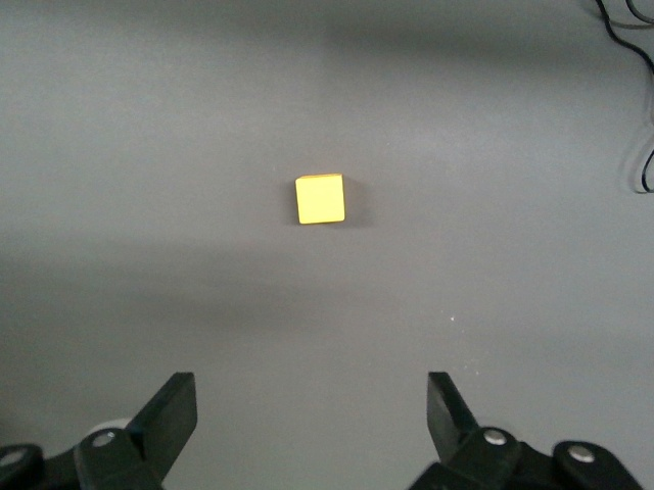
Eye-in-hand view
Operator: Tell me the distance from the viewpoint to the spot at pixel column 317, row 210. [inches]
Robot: 17.2 inches
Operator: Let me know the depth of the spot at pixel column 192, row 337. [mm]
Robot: 534 millimeters
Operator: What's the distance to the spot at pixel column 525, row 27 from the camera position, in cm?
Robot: 43.8 centimeters
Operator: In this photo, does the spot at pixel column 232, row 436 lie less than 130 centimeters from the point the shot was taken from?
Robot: yep
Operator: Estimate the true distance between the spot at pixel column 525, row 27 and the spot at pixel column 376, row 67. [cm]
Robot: 17.1 centimeters
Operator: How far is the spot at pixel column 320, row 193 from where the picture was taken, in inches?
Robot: 17.1 inches
